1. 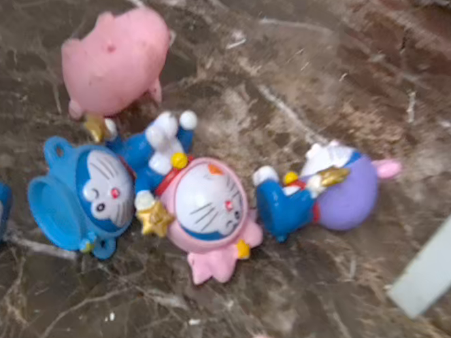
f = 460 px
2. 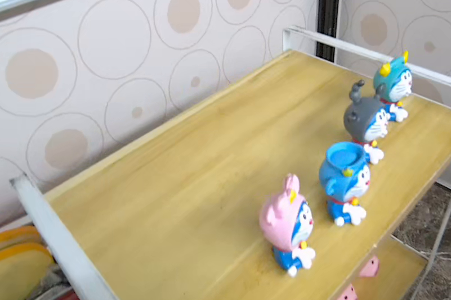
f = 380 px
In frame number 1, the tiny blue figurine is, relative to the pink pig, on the right.
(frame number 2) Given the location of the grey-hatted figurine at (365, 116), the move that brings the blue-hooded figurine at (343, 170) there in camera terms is 2.5 centimeters to the right, 3.1 centimeters up and 3.9 centimeters forward.
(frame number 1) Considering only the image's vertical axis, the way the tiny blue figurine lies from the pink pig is down.
